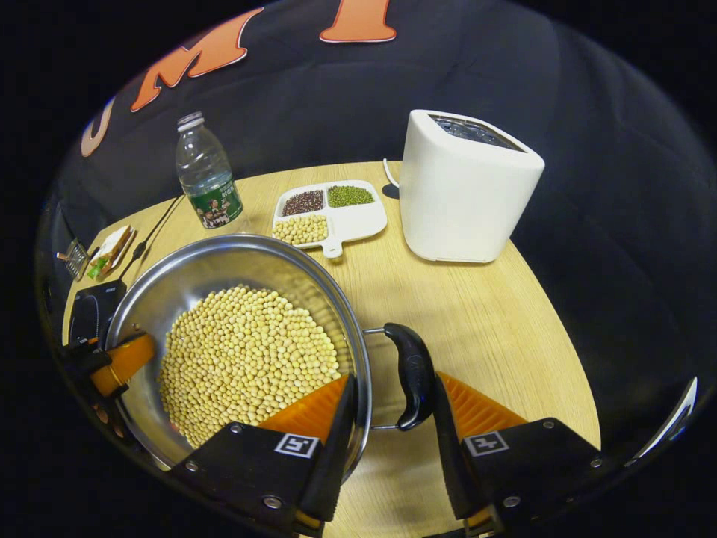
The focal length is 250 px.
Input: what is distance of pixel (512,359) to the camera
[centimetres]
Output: Maybe 18.0cm.
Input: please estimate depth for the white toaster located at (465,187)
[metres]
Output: Maybe 0.187m.
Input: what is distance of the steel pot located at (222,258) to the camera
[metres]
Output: 0.212m from the camera.
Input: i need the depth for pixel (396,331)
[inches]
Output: Estimated at 5.8in.
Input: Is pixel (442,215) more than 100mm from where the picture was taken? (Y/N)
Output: Y
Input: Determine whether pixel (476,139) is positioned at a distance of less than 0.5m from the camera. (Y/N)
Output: Y
